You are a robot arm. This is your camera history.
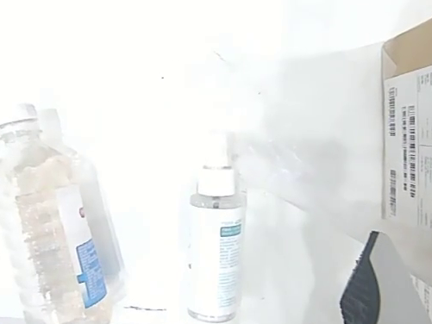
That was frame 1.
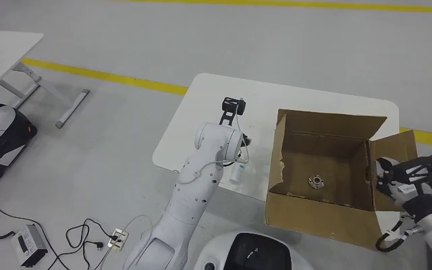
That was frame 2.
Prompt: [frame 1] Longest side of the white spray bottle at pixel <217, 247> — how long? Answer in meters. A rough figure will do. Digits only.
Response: 0.14

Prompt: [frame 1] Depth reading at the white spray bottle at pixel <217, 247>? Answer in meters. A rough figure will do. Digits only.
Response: 0.30

